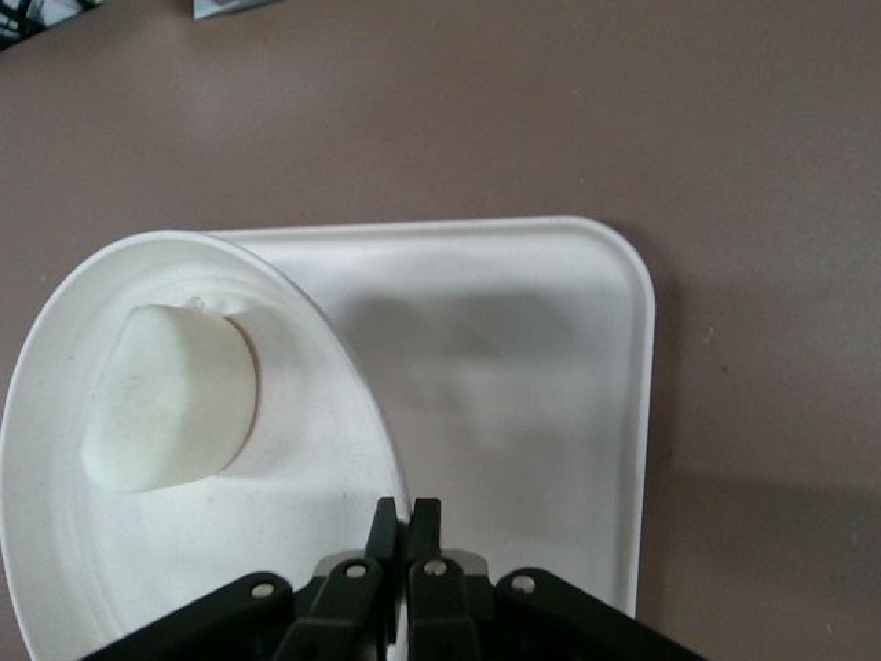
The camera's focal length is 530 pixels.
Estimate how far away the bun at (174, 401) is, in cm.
17.3
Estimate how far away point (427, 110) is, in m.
0.240
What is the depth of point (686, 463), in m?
0.195
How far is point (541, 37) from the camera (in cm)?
21.5
